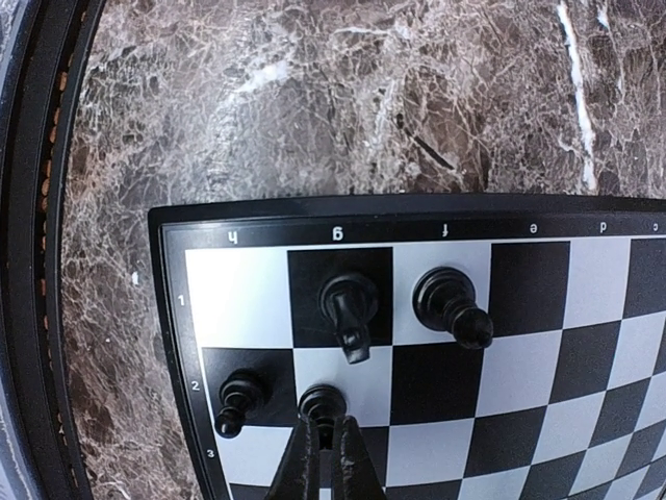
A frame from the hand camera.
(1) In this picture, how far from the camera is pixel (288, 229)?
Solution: roughly 10.5 centimetres
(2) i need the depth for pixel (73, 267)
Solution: roughly 12.7 centimetres
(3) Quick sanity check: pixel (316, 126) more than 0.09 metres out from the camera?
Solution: yep
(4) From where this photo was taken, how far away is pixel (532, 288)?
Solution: roughly 10.4 centimetres
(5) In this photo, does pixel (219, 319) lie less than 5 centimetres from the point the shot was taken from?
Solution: nope
